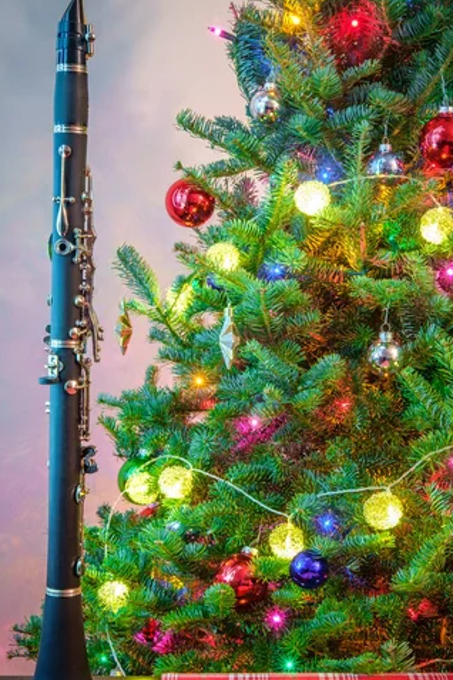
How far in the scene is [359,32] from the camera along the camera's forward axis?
5.60ft

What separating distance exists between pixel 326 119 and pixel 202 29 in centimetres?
86

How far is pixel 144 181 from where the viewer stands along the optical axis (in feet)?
8.05

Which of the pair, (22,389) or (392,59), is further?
(22,389)

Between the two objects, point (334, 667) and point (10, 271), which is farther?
point (10, 271)

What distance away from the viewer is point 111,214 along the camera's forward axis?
245 centimetres

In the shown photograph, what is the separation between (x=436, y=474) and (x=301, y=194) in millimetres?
460

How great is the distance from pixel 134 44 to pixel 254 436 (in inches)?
45.1

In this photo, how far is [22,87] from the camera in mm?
2403

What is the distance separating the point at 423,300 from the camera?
1.60 metres

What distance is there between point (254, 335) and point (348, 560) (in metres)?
0.37

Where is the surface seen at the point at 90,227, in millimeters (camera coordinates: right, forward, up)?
(-181, 1414, 149)

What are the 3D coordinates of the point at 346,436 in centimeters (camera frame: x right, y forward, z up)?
(19, 163, -15)

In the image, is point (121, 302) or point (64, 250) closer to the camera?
point (64, 250)

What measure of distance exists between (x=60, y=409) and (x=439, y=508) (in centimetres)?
56

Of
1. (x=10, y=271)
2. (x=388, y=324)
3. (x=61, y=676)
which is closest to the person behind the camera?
(x=61, y=676)

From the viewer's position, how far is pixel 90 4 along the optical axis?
2.42 m

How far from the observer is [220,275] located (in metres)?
1.60

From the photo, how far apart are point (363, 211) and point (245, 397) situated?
34 centimetres

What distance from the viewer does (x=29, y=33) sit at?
2.40 metres

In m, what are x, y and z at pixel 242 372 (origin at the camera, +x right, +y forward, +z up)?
(0.03, 1.68, -0.05)

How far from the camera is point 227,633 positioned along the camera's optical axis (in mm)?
1625

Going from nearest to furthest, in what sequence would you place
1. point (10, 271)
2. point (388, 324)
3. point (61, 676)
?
point (61, 676)
point (388, 324)
point (10, 271)
